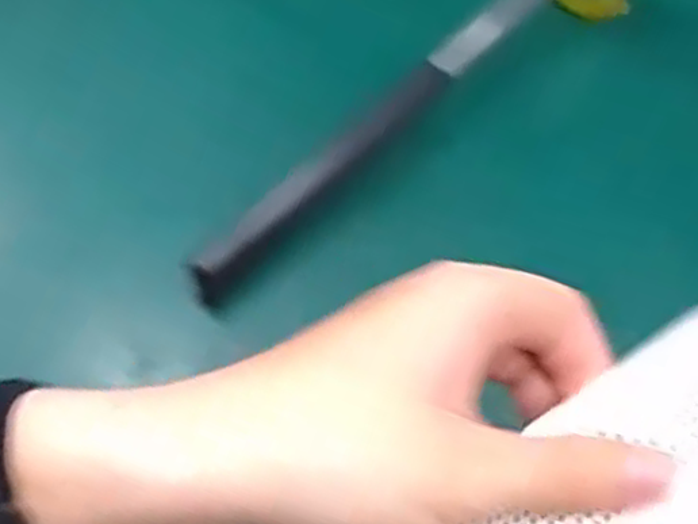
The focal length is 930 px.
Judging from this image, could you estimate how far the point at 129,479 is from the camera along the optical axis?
0.21 meters

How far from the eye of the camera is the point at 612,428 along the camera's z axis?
0.24m

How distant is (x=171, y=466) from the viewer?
21.0 cm

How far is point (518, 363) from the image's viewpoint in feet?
0.86

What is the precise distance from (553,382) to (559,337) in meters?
0.01

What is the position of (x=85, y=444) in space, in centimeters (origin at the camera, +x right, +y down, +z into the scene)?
(-6.1, 4.3, 21.1)

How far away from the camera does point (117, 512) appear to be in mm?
211

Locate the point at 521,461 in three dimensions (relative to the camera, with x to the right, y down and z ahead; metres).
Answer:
(0.040, 0.047, 0.219)

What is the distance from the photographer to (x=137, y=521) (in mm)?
213

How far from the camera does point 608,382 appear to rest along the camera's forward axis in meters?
0.25

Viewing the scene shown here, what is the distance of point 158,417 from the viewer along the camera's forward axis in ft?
0.71

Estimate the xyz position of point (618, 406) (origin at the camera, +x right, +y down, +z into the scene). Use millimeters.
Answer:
(68, 38, 244)

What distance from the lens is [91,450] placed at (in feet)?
0.69
